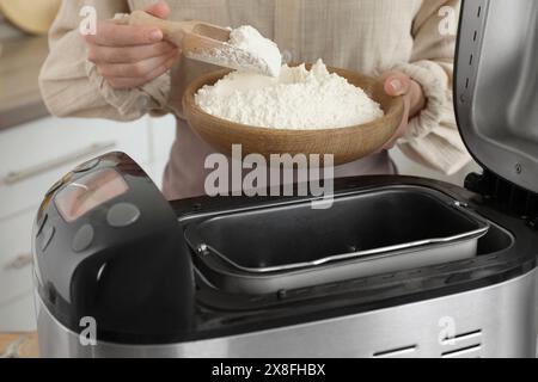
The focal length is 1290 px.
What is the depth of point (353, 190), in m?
1.079
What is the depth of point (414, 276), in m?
0.941
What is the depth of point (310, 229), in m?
1.062
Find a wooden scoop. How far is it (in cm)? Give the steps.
Location: (202, 42)
Opposite edges: (132, 13), (269, 71)
Size in the image = sqrt((269 - 132)^2 + (71 - 13)^2) = 149 px
Actual size: about 12.9 cm
Depth = focal length * actual size / size in the image = 1290 * 12.9 / 149 = 111.7 cm
